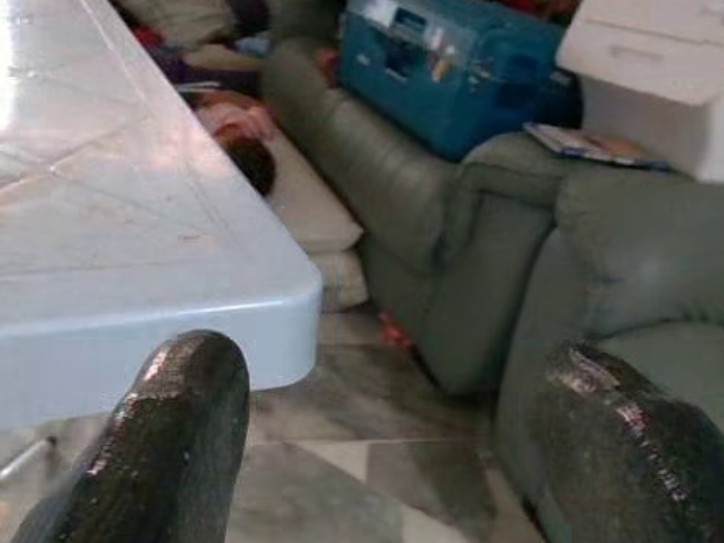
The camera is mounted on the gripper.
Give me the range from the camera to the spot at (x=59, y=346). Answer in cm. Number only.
21.9
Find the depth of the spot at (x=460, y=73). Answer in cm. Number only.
126.5
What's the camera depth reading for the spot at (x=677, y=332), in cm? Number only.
90.4
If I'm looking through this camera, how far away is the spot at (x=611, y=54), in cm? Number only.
114.4
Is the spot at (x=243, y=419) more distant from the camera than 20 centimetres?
no
